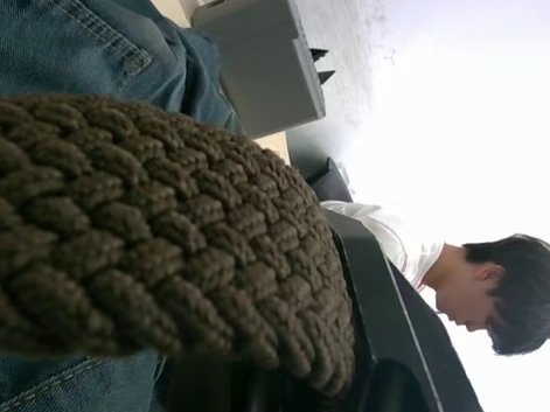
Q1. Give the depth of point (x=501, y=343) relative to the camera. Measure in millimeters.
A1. In this image, the depth of point (x=501, y=343) is roughly 875 mm.

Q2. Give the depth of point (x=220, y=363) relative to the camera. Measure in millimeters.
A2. In this image, the depth of point (x=220, y=363) is roughly 61 mm.

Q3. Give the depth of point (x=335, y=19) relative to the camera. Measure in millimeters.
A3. In this image, the depth of point (x=335, y=19) is roughly 758 mm.

